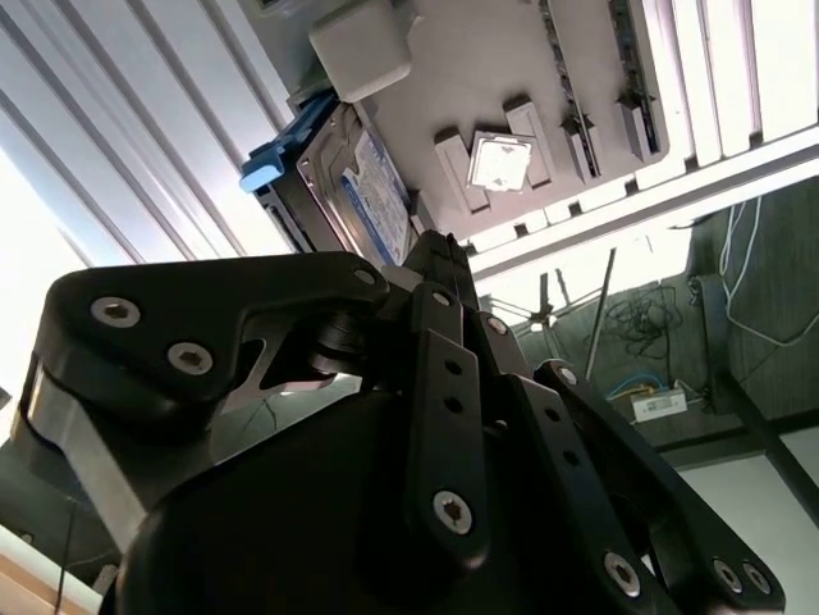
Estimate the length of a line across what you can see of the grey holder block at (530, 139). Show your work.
Actual size ~ 5.4 cm
Endpoints: (518, 104), (546, 182)
Size in pixels = sqrt((546 - 518)**2 + (182 - 104)**2) = 83 px
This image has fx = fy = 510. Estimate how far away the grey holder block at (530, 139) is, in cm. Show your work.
Distance from the camera = focal length * actual size / size in pixels = 510 * 5.4 / 83 = 33.2 cm
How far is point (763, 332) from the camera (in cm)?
141.1
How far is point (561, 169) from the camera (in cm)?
33.3
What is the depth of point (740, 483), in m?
1.526
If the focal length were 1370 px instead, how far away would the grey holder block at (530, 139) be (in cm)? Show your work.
Distance from the camera = focal length * actual size / size in pixels = 1370 * 5.4 / 83 = 89.1 cm
